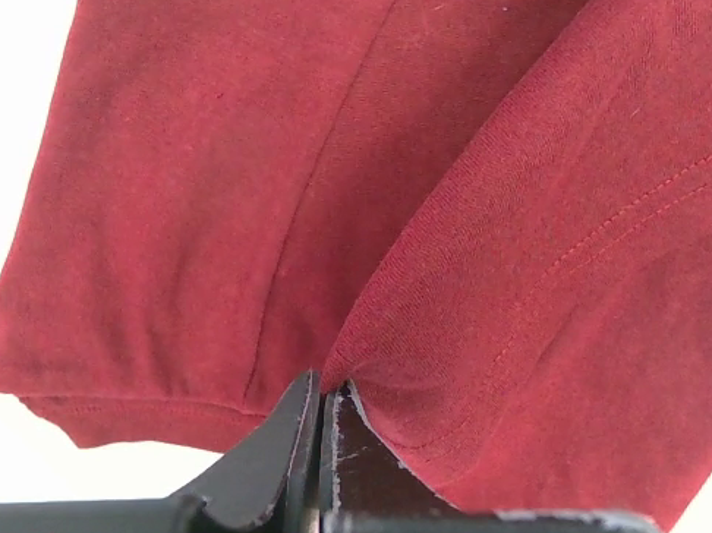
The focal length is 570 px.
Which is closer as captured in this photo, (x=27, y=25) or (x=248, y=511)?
(x=248, y=511)

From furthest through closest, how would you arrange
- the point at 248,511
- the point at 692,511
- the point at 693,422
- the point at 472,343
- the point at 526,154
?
1. the point at 692,511
2. the point at 693,422
3. the point at 472,343
4. the point at 526,154
5. the point at 248,511

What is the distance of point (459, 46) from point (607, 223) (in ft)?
0.238

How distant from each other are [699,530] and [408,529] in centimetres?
25.9

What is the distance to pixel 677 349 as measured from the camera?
198 mm

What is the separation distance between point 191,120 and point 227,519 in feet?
0.510

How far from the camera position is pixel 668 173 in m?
0.180

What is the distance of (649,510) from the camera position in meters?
0.210

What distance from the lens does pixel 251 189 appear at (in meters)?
0.197

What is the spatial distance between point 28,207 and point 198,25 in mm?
89

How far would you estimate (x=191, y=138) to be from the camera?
0.636ft

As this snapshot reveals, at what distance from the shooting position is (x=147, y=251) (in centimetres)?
20.6

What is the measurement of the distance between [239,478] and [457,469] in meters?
0.142

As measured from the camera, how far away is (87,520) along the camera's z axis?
3.2 cm

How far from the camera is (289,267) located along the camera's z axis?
0.202 m

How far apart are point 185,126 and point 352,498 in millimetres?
153

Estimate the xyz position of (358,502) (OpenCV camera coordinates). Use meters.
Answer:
(0.000, 0.030, 0.071)

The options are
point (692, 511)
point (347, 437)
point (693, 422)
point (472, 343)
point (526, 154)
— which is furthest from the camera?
point (692, 511)

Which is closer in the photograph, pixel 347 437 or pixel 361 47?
pixel 347 437

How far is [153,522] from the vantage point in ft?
0.105

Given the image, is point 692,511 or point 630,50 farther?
point 692,511

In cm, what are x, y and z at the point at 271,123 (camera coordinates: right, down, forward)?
(-2.8, -4.7, 19.1)

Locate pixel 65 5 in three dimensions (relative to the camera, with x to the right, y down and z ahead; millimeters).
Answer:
(-93, -83, 184)
